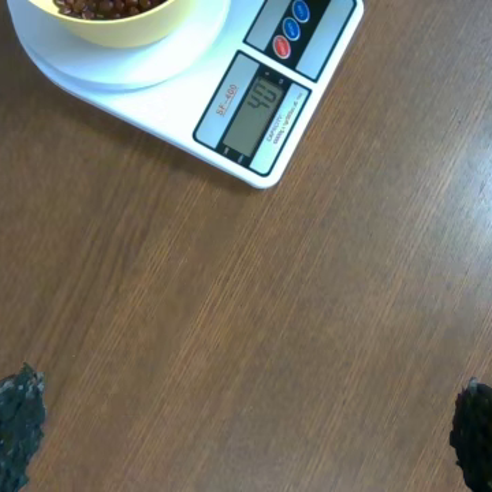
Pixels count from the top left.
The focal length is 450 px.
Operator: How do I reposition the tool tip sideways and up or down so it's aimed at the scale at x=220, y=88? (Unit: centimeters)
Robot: 2.3 to the left, 3.8 up
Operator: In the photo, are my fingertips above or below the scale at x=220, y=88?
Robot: below
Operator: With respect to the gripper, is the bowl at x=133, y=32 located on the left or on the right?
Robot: left
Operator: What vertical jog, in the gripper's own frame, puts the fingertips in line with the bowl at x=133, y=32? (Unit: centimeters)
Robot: 7.1 up
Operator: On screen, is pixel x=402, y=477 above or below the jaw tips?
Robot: below
